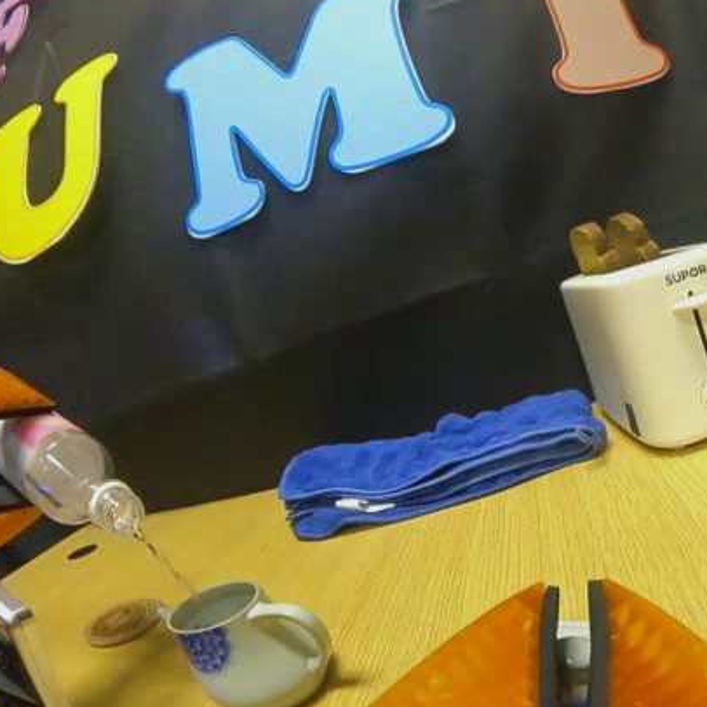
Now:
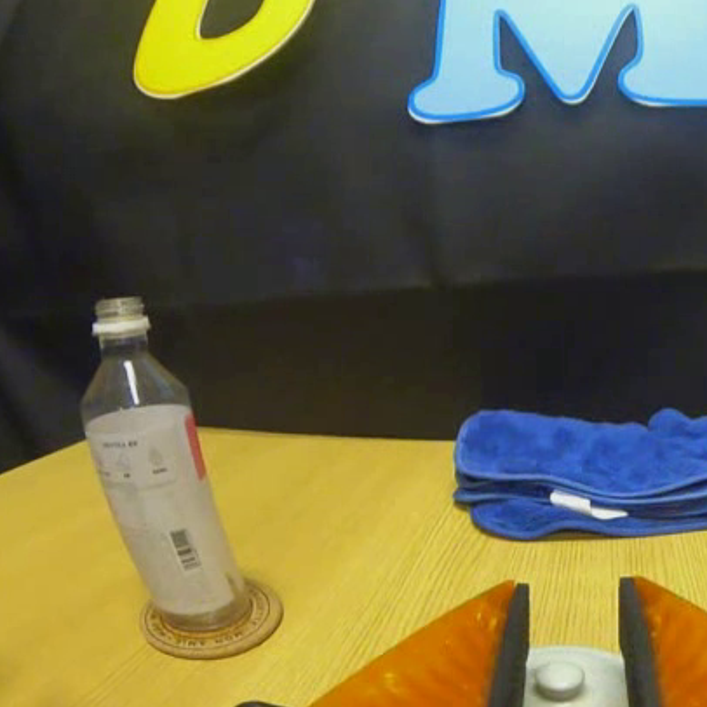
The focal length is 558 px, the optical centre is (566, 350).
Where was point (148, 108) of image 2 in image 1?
[11, 272]
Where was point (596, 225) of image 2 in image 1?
[346, 281]
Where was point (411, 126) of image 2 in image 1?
[194, 242]
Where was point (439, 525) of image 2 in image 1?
[275, 541]
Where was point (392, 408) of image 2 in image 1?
[253, 465]
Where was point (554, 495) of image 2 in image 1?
[340, 501]
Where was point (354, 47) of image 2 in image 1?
[141, 184]
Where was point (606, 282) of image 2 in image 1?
[369, 324]
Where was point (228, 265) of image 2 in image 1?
[105, 383]
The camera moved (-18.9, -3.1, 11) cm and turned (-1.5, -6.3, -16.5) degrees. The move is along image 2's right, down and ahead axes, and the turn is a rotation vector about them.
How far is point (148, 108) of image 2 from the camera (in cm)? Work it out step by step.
In image 1: (11, 272)
Lens distortion: too large to triangulate
Depth by eye ≈ 51.2 cm
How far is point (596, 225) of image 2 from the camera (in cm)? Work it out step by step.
In image 1: (346, 281)
Lens distortion: too large to triangulate
Depth by eye ≈ 55.6 cm
